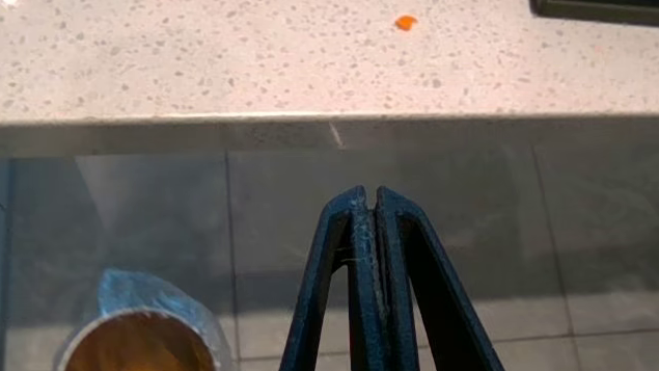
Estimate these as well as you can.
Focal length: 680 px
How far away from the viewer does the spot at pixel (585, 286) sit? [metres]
Its depth is about 1.144 metres.
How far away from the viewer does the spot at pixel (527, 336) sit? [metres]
Its depth is about 1.096 metres.
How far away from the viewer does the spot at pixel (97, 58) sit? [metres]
Its depth is about 0.307 metres.
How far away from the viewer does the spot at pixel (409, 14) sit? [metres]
Its depth is about 0.345 metres.
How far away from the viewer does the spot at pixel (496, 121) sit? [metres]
Its depth is about 0.338 metres.
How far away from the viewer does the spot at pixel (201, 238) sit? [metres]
Its depth is about 1.059 metres.
